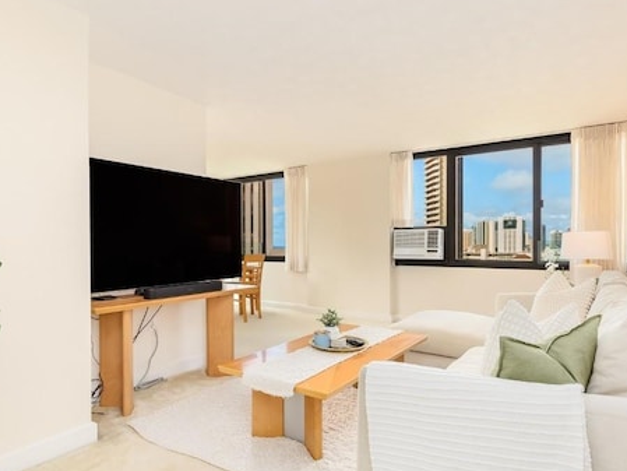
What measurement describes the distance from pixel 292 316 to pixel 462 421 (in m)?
4.94

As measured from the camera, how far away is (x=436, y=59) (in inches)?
110

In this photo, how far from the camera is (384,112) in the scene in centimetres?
393

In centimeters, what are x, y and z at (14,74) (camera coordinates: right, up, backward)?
(-142, 76, -203)

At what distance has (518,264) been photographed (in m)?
4.96

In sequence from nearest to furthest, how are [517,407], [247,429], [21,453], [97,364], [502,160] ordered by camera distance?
[517,407], [21,453], [247,429], [97,364], [502,160]

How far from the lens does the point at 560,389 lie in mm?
1251

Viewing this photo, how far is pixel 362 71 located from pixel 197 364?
2.66 m

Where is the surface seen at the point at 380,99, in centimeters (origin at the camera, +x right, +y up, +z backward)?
(56, 113, -358)

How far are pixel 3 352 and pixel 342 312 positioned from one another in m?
4.65

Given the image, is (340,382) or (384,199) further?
(384,199)

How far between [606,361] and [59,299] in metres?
2.39

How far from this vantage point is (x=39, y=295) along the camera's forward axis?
6.88 feet

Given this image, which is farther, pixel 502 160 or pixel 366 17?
pixel 502 160

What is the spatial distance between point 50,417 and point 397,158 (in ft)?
15.4

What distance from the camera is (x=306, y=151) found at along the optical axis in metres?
5.62

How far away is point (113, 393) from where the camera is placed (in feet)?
9.16

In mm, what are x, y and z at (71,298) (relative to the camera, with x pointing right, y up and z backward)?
(-1271, -331, -2240)

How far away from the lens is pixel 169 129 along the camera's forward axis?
339 centimetres

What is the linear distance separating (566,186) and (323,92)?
3.08 meters

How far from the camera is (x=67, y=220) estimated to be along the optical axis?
7.33 ft

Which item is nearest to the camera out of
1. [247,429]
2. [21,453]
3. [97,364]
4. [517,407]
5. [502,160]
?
[517,407]

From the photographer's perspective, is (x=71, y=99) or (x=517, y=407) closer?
(x=517, y=407)
